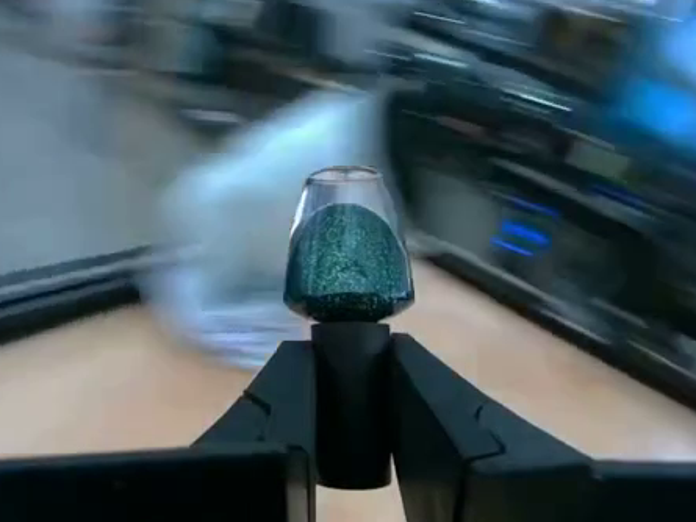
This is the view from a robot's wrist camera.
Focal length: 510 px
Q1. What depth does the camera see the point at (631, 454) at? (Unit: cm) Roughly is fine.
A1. 46

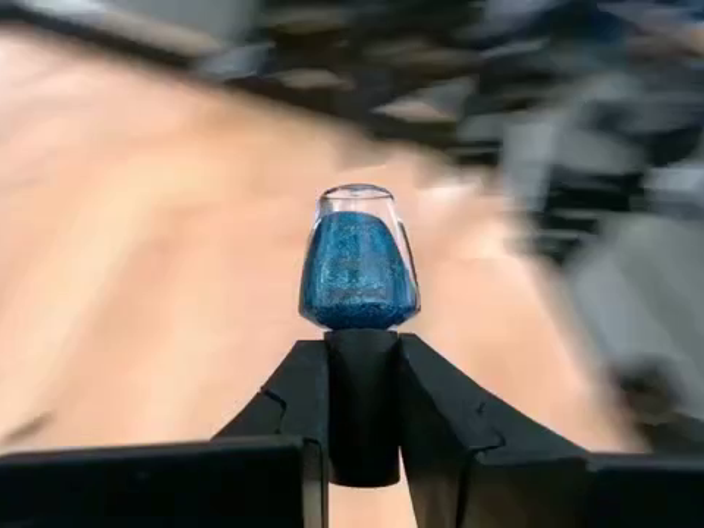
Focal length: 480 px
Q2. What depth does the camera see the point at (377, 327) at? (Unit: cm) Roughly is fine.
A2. 10

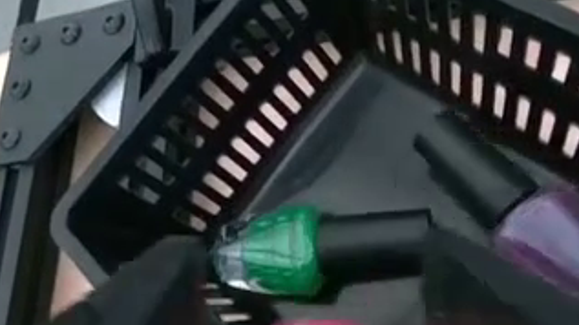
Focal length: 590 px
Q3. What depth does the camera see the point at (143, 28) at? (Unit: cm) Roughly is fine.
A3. 19

